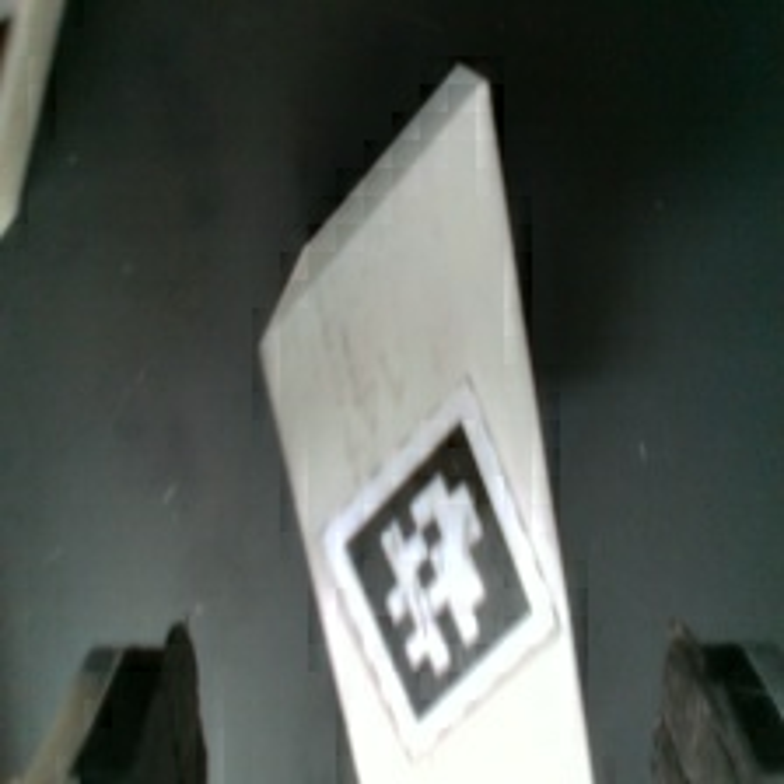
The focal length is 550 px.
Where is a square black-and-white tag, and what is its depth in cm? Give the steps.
Pixel: (435, 565)
Endpoints: (348, 605), (525, 538)
Apparent size = sqrt((525 - 348)^2 + (605 - 538)^2) = 189 px
Actual size: about 2.6 cm
Depth = focal length * actual size / apparent size = 550 * 2.6 / 189 = 7.6 cm
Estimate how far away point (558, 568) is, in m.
0.079
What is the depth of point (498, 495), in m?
0.077
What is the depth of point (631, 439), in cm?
10.9
